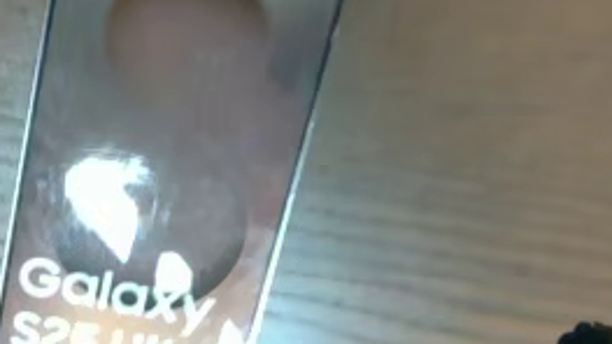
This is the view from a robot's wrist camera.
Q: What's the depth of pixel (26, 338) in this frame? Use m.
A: 0.220 meters.
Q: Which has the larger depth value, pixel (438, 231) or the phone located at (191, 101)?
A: Pixel (438, 231).
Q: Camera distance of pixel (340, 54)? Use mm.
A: 215 millimeters.
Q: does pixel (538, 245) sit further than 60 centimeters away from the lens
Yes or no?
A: No.
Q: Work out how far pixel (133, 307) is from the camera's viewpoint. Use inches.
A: 8.7 inches.
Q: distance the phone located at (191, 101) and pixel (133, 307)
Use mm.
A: 64 millimeters.
